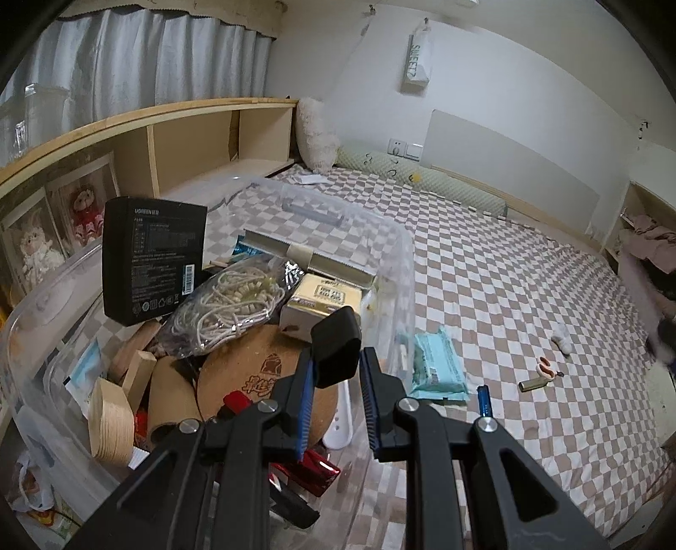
### Depth estimate for the small black block at column 338, row 339, please. A rough figure will do. Write numbers in words.
eleven centimetres

### Depth estimate for the point at column 278, row 415, please. A rough figure will do. Write numbers in words.
seven centimetres

### Depth estimate for the yellow carton at column 325, row 301, please. A rough figure will do. Write numbers in words.
nineteen centimetres

### Depth estimate for the blue pen at column 484, row 400, please. A rough figure will do. Write numbers in words.
thirty-three centimetres

### Depth estimate for the black box at column 152, row 267, please. A rough figure will do. Write numbers in words.
seventeen centimetres

### Depth estimate for the pillow at column 315, row 140, please. A rough figure will do. Write numbers in words.
ninety-three centimetres

### Depth of the cork disc at column 262, row 372 from the viewer? A rough figure will do. Write numbers in words.
sixteen centimetres

